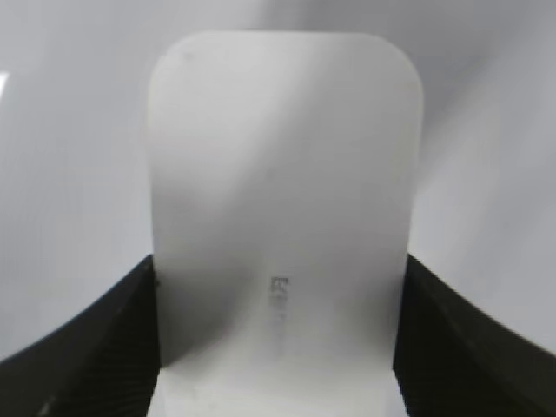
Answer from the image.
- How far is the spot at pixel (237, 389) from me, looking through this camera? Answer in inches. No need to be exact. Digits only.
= 4
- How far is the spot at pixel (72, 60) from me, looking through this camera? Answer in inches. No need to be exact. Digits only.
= 8
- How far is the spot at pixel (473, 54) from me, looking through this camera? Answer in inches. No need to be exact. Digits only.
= 8
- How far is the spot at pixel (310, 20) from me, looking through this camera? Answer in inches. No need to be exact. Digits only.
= 8
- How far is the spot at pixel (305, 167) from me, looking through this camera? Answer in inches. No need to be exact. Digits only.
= 4
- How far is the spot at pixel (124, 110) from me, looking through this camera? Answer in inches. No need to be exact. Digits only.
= 9
